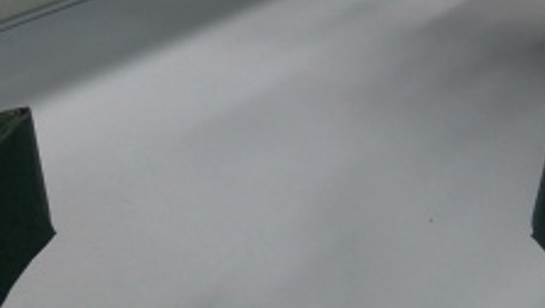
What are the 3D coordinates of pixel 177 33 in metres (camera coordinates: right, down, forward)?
(-0.041, -0.051, 0.223)

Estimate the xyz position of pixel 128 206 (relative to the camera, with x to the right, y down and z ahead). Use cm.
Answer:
(-4.5, 1.6, 16.4)

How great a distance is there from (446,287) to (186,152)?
0.305 ft

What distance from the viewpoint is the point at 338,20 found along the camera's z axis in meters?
0.244

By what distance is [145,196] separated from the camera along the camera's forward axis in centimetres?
16.8

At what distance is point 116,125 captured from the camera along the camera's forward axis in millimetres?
185

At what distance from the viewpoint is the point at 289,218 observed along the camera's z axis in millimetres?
170

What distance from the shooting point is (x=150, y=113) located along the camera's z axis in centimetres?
19.1

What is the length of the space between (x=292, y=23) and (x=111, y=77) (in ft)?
0.280

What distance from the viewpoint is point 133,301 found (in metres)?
0.145

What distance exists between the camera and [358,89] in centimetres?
21.5

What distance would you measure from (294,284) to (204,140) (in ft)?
0.201

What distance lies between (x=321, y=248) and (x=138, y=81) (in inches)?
3.71

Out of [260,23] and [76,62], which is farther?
[260,23]

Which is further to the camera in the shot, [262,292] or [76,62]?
[76,62]

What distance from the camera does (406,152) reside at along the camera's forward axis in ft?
0.643

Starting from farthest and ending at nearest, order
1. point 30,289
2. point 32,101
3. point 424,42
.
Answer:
1. point 424,42
2. point 32,101
3. point 30,289

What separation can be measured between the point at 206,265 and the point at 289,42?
0.112 metres

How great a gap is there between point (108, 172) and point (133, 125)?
2.2 centimetres

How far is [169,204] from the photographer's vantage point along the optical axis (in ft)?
0.549

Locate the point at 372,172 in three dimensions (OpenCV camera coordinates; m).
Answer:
(0.035, 0.006, 0.188)

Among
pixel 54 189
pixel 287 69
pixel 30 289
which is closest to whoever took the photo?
pixel 30 289

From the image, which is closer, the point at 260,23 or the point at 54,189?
the point at 54,189
